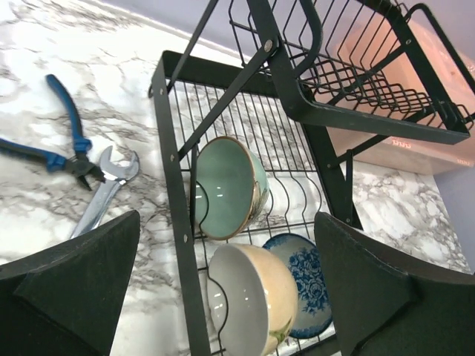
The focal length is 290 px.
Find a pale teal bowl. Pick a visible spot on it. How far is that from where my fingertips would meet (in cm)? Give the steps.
Where the fingertips would meet: at (226, 218), depth ≈ 14.9 cm
Pale teal bowl: at (231, 179), depth ≈ 36.0 cm
Forward = object depth - fingertip depth = 36.0 - 14.9 = 21.1 cm
Right of the fingertips ≈ -0.3 cm
Down from the fingertips ≈ -2.1 cm
Straight-line distance = √(forward² + right² + down²) = √(21.1² + (-0.3)² + (-2.1)²) = 21.2 cm
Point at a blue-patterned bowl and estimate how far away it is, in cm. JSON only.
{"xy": [294, 250], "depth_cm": 37.7}
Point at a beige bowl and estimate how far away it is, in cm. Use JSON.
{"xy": [256, 302], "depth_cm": 28.9}
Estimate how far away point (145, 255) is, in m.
0.338
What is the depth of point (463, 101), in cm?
49.4
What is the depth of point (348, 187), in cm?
45.5
